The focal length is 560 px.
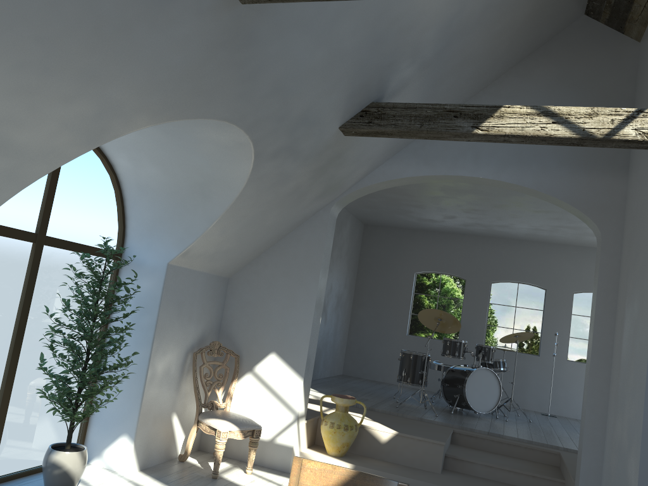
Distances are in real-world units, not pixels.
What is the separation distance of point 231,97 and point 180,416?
131 inches

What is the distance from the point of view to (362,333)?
424 inches

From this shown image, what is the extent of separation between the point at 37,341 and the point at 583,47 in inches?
215

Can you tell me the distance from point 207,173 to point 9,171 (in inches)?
68.7

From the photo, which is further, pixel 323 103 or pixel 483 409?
pixel 483 409

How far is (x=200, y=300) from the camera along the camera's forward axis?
18.2 feet

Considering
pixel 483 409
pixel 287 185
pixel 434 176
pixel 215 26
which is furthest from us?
pixel 483 409

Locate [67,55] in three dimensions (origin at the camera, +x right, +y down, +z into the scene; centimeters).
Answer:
(-119, -87, 260)

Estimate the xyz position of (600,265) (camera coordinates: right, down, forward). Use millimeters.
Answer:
(2454, 199, 4975)

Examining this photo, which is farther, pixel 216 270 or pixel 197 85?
pixel 216 270

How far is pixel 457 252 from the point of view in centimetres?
1047

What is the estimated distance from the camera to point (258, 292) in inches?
234

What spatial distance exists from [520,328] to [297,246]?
579 cm

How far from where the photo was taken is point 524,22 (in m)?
4.85

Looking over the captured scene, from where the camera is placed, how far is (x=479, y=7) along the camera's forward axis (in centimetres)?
423

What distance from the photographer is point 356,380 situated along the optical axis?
33.0 ft

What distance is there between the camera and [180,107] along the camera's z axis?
3.33m

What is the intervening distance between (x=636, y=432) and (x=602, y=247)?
1807 mm

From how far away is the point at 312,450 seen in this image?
19.4 feet

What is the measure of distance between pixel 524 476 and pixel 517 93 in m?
3.86

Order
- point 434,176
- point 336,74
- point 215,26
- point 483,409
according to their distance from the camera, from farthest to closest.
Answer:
point 483,409, point 434,176, point 336,74, point 215,26

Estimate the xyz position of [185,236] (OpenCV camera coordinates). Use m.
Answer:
(-1.22, -0.05, 4.93)
